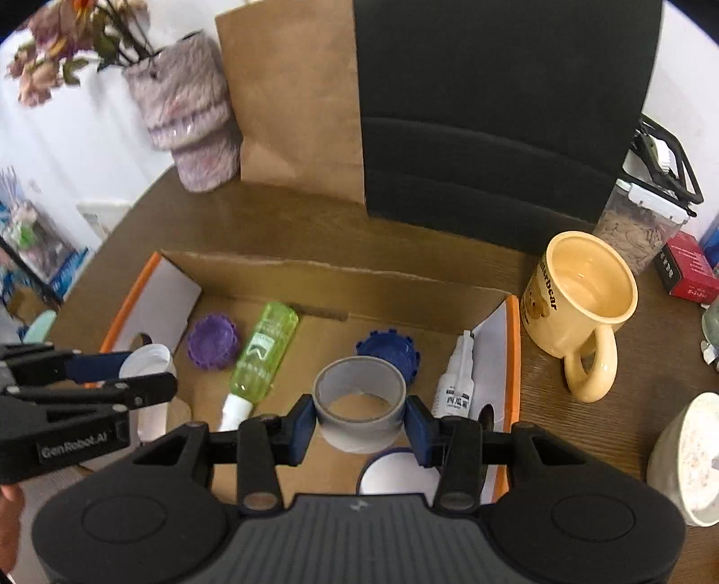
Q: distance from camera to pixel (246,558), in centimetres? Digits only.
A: 4.0
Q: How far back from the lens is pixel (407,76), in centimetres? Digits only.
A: 22.9
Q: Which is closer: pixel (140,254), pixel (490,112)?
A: pixel (490,112)
